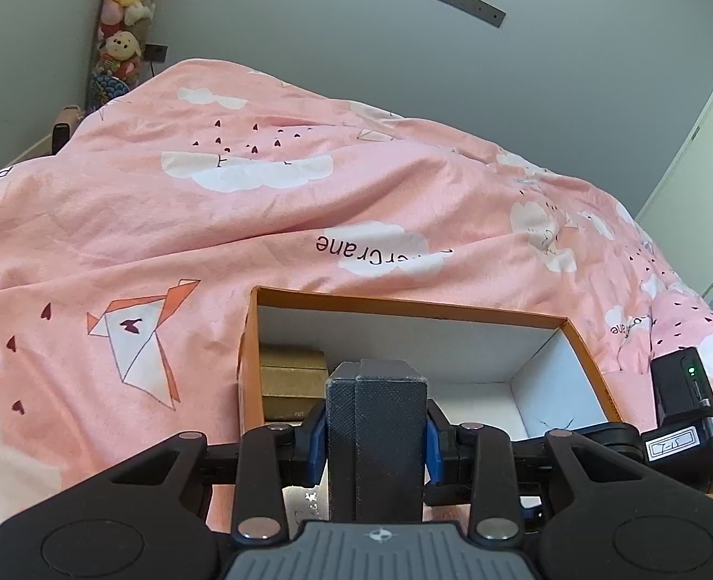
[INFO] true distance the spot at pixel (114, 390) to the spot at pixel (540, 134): 224 cm
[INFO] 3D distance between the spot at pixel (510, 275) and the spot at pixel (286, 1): 173 cm
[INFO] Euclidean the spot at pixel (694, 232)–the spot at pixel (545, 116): 113 cm
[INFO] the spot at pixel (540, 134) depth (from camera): 193 cm
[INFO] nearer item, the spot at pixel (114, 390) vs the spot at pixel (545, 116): the spot at pixel (114, 390)
